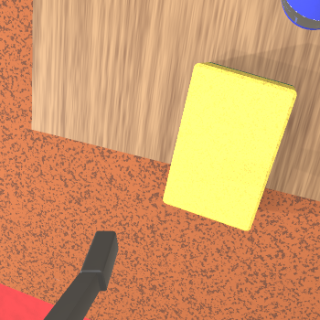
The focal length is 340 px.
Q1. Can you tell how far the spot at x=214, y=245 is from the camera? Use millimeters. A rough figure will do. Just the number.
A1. 294

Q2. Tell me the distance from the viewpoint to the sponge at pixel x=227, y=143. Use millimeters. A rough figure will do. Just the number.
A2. 225

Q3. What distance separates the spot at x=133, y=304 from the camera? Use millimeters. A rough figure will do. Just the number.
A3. 344

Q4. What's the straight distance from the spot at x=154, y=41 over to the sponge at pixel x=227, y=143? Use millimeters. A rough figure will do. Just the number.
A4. 99

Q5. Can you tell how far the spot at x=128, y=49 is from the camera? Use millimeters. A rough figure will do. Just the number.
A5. 269

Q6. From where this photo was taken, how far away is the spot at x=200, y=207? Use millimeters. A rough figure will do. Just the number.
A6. 246

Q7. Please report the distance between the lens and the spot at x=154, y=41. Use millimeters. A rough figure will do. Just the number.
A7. 260

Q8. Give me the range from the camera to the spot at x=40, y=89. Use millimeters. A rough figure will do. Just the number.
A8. 306

